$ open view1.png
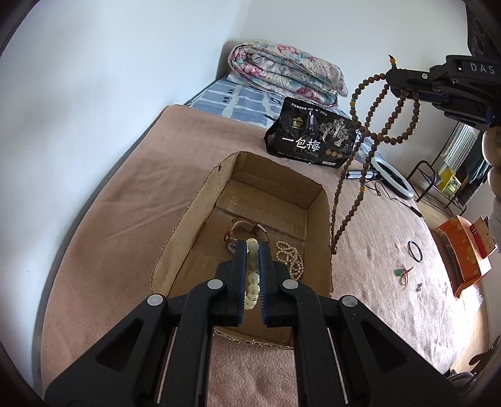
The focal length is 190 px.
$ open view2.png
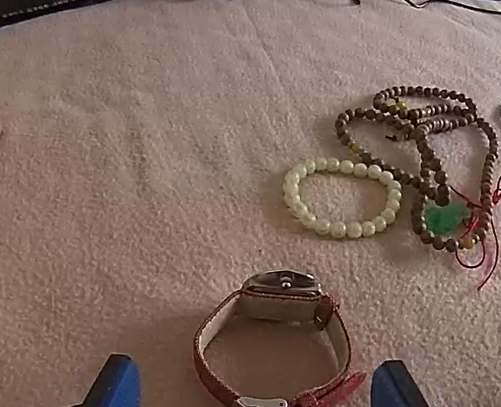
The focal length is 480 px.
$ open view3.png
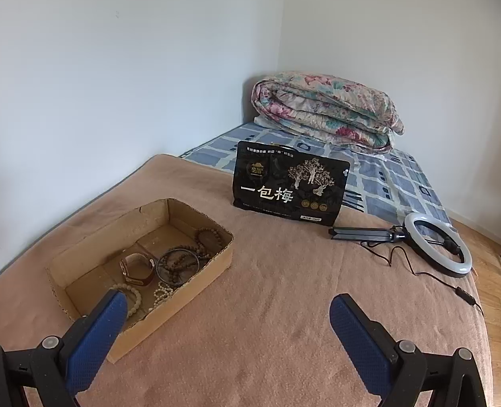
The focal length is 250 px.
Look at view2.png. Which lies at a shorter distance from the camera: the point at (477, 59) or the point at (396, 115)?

the point at (396, 115)

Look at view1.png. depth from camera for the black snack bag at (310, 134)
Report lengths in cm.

44.3 cm

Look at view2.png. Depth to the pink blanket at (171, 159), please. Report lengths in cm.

25.7 cm

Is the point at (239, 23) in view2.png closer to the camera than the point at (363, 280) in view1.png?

no

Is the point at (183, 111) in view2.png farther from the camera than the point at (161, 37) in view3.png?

no

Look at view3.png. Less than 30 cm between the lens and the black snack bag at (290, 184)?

no

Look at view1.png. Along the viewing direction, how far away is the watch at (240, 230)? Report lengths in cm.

27.4 cm

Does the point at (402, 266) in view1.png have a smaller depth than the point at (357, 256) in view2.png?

no

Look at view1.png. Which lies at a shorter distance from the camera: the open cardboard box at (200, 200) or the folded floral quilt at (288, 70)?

the open cardboard box

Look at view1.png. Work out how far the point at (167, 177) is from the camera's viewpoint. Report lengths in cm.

30.9 cm

